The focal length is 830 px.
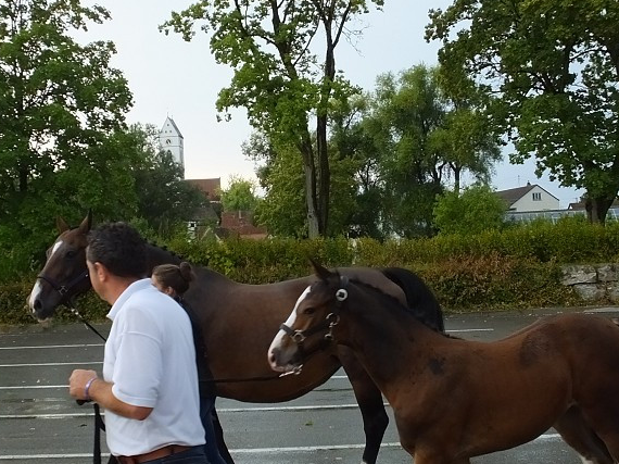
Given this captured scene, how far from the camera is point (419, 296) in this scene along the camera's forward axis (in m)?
5.75

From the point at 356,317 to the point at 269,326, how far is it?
1.67 metres

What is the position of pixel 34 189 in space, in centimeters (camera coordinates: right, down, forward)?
(-842, -129, 2504)

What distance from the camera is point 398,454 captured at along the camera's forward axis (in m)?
7.54

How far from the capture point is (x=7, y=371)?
541 inches

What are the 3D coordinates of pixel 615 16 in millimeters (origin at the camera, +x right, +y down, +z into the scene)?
(9046, -6371, 25039)

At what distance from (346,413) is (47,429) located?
3.36m

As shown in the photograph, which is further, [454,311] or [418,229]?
[418,229]

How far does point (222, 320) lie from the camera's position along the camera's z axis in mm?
5965

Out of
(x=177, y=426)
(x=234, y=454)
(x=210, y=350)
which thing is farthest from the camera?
(x=234, y=454)

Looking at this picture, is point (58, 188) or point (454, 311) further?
point (58, 188)

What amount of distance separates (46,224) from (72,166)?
2.04 m

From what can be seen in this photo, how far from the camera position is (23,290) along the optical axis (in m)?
20.7

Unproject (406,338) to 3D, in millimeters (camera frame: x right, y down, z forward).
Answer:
(507, 558, 4364)

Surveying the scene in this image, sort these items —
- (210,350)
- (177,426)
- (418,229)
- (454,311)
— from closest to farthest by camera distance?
(177,426) → (210,350) → (454,311) → (418,229)

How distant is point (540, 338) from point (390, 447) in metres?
3.73

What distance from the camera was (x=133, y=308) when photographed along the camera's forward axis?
10.5ft

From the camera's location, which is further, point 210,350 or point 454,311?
point 454,311

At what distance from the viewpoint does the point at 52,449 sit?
802 centimetres

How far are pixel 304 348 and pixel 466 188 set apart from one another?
46.9 metres

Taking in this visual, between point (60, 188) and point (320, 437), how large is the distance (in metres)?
18.9

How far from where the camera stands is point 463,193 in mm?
46610

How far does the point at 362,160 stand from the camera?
5351 centimetres
